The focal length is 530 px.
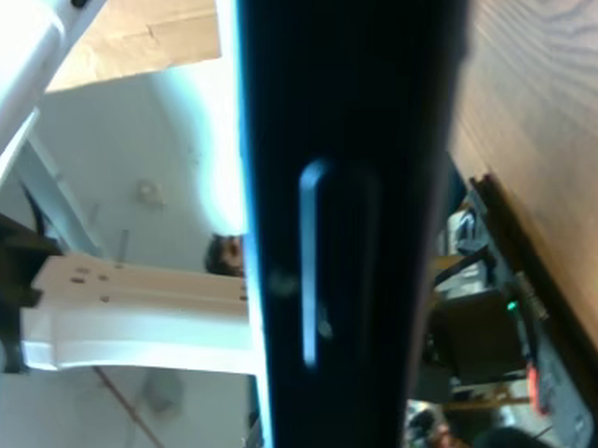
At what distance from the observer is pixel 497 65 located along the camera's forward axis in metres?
0.398

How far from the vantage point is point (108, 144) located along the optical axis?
3835 millimetres

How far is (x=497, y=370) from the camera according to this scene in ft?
1.184

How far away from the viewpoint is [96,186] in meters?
3.956

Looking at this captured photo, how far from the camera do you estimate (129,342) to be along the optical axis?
0.332m

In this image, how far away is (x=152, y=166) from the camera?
12.934 feet

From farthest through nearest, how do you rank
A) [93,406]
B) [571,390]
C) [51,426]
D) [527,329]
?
[93,406], [51,426], [527,329], [571,390]

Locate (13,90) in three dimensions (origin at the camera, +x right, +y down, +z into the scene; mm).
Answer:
(-129, -61, 250)

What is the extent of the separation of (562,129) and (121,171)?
153.97 inches

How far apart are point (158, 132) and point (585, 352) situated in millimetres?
3754

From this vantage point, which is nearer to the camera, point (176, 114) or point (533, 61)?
point (533, 61)

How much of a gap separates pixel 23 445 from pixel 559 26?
337.7cm

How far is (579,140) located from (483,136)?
17.8 centimetres

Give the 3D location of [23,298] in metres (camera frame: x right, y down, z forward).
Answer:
(-0.157, 0.043, 0.315)

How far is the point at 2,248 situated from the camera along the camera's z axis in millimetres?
337

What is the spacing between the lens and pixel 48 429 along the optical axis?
3.116 metres

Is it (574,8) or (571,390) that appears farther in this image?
(571,390)

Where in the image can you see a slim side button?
(313, 261)
